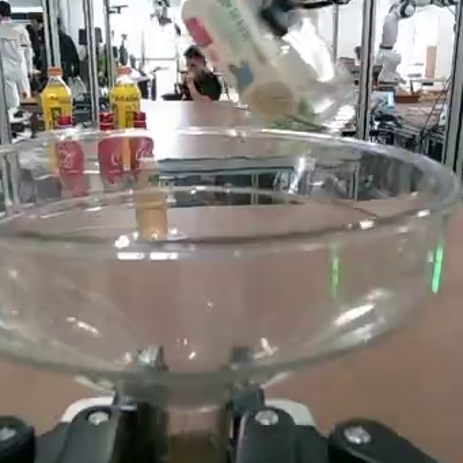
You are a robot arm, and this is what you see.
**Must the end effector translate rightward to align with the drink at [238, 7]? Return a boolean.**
true

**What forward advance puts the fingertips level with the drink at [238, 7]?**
Close to 21.0 centimeters.

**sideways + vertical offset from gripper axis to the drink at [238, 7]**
Shift 1.2 centimeters right and 15.4 centimeters up.

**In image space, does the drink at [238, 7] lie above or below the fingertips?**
In the image, the drink at [238, 7] is above the fingertips.

